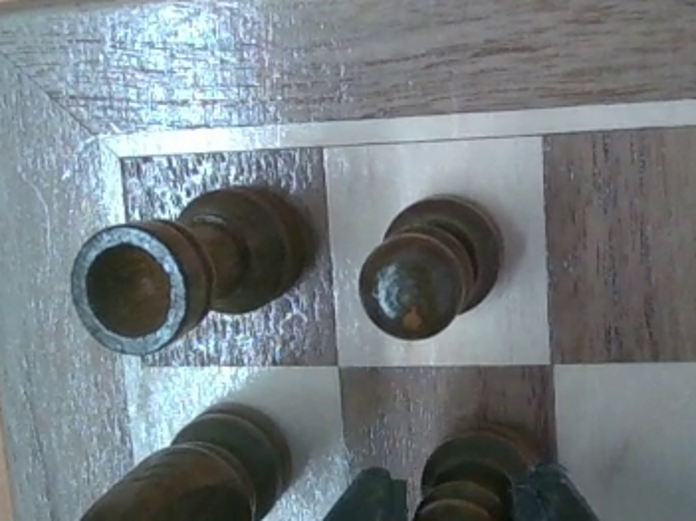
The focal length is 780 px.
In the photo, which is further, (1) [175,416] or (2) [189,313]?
(1) [175,416]

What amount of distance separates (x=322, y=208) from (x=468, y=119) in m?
0.023

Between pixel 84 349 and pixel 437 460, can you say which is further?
pixel 84 349

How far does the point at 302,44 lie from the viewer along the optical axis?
0.343 ft

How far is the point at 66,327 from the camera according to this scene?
122mm

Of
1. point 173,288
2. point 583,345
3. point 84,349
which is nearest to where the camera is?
point 173,288

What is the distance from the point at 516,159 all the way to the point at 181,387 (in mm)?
59

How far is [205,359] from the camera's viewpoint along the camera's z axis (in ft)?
0.381

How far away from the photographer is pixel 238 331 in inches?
4.49

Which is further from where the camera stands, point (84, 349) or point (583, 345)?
point (84, 349)

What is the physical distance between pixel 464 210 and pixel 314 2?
34mm

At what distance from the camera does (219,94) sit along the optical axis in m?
0.109

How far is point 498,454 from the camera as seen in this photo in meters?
0.096

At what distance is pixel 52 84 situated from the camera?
11.5cm

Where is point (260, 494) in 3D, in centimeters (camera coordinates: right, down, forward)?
(-1.1, 3.1, 10.7)

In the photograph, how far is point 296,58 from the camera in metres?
0.105

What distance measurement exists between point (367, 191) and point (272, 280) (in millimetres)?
17

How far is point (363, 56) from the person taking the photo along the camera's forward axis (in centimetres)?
10.3

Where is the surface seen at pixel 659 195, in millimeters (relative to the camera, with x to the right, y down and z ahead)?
(40, -8, 95)

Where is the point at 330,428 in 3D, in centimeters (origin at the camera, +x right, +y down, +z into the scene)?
(-0.2, 2.4, 11.3)

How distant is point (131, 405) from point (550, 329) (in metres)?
0.063

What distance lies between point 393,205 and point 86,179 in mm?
45

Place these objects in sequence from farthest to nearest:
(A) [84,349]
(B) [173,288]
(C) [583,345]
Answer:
(A) [84,349] → (C) [583,345] → (B) [173,288]
